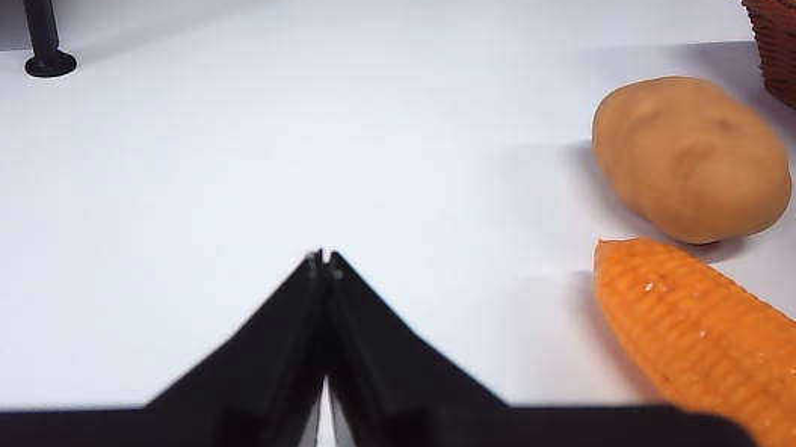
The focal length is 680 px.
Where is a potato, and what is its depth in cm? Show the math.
Position in the image: (691, 159)
Edge pixels: (646, 219), (735, 97)
Apparent size = sqrt((735 - 646)**2 + (219 - 97)**2) = 151 px
Physical size ~ 6.1 cm
Depth = focal length * physical size / apparent size = 680 * 6.1 / 151 = 27.5 cm
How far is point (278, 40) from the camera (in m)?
0.457
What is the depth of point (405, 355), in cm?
9.0
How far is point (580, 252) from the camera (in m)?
0.294
